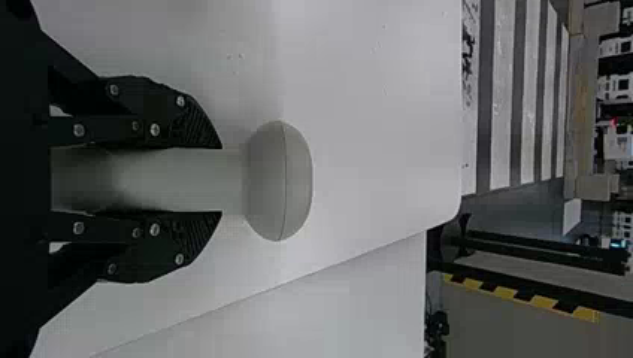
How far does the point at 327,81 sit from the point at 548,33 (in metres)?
5.047

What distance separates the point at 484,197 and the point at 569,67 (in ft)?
13.474

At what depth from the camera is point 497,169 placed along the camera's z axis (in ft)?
9.540

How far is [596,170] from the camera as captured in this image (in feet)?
24.367

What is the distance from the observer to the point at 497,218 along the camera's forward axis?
296.7cm

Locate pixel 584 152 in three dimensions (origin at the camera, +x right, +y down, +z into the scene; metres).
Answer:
(4.738, -0.447, 5.790)

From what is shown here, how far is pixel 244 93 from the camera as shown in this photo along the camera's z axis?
0.231m

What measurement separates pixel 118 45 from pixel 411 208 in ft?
1.086

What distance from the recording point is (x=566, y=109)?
16.857 ft

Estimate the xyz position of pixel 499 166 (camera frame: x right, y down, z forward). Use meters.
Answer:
(1.625, -0.103, 2.949)

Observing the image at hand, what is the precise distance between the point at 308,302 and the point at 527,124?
403.3 centimetres

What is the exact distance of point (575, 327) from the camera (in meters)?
1.692

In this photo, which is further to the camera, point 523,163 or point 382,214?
point 523,163

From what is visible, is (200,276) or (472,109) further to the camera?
(472,109)

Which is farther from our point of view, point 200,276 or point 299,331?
point 299,331

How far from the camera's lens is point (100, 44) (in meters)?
0.170

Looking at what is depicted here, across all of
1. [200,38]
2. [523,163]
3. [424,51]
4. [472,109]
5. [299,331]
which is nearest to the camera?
[200,38]

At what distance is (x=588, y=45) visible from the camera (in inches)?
220.97

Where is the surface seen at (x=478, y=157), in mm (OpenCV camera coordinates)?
(1248, -161, 2571)

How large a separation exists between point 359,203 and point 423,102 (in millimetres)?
171

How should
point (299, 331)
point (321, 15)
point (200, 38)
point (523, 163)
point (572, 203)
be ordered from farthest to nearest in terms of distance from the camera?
point (572, 203) > point (523, 163) > point (299, 331) > point (321, 15) > point (200, 38)

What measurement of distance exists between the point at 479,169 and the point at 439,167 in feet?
7.954

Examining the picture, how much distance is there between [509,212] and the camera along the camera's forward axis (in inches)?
127.18
